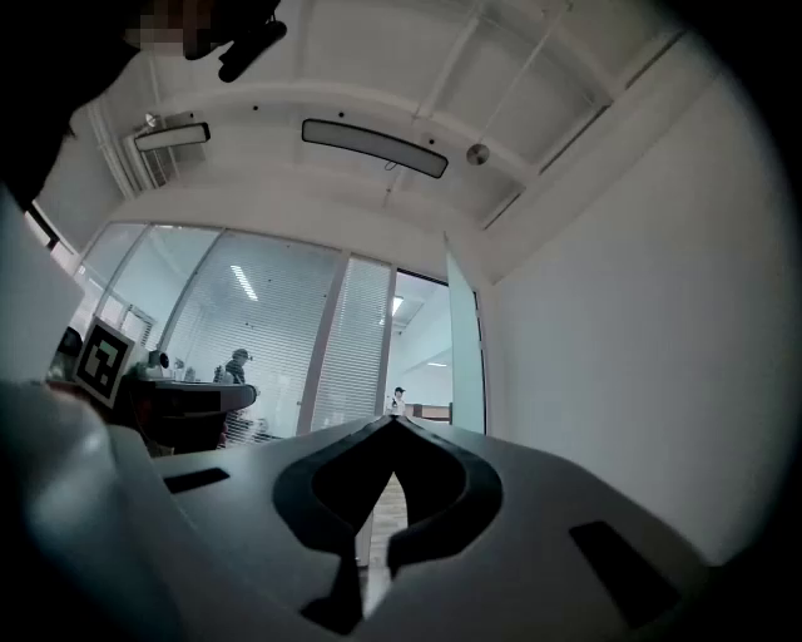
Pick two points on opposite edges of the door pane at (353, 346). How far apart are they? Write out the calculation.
Physical span ≈ 37.6 cm
Edges: (328, 342), (381, 352)
Span in pixels = √((381 − 328)² + (352 − 342)²) = 54 px
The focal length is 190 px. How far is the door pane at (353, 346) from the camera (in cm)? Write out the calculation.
Depth = focal length × physical span ÷ span in pixels = 190 × 37.6 ÷ 54 = 132.3 cm
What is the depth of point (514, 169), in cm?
162.0
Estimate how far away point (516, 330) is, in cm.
157.9
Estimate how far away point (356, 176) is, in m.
2.06
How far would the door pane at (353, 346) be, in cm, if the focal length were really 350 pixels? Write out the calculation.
Depth = focal length × physical span ÷ span in pixels = 350 × 37.6 ÷ 54 = 243.7 cm
